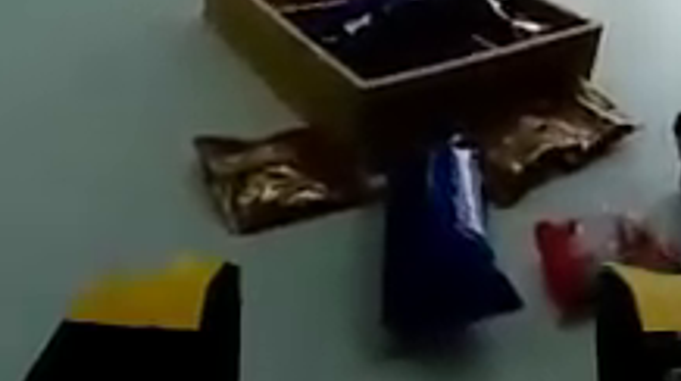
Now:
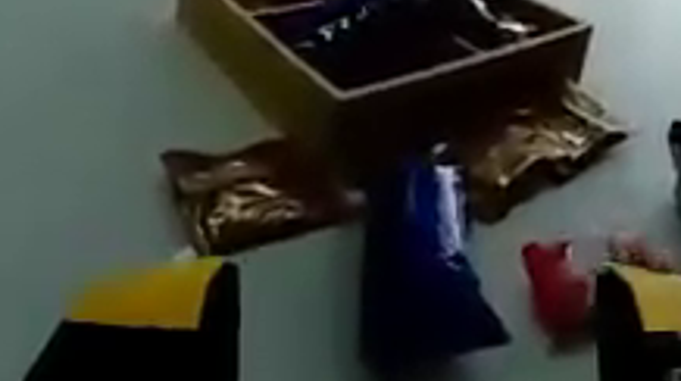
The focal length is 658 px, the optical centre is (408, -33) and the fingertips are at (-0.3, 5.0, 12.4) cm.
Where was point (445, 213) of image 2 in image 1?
[463, 187]
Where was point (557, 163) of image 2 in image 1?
[567, 153]
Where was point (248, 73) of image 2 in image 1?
[274, 67]
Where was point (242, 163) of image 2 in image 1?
[270, 148]
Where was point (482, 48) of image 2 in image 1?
[497, 44]
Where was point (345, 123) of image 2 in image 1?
[368, 112]
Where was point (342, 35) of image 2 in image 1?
[364, 31]
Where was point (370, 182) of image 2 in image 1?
[391, 167]
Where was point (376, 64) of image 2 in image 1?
[397, 56]
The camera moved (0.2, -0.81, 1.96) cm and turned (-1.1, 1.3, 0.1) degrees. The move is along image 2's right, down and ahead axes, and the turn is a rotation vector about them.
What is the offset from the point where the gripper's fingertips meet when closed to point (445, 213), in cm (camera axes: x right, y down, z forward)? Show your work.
In image 1: (463, 187)
Lens distortion: too large to triangulate
Estimated depth: about 23.1 cm
Right of the camera: about 1.4 cm
Down from the camera: about 9.1 cm
From the fingertips = (right, down, depth) - fingertips = (1.4, 9.1, 23.1) - (-0.3, 5.0, 12.4) = (1.7, 4.1, 10.7) cm
If I closed now, would that point be between the fingertips? no
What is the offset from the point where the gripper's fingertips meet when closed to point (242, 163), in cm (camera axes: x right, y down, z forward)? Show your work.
In image 1: (270, 148)
Lens distortion: too large to triangulate
Estimated depth: about 29.1 cm
Right of the camera: about -7.8 cm
Down from the camera: about 9.2 cm
From the fingertips = (right, down, depth) - fingertips = (-7.8, 9.2, 29.1) - (-0.3, 5.0, 12.4) = (-7.5, 4.2, 16.7) cm
If I closed now, would that point be between the fingertips? no
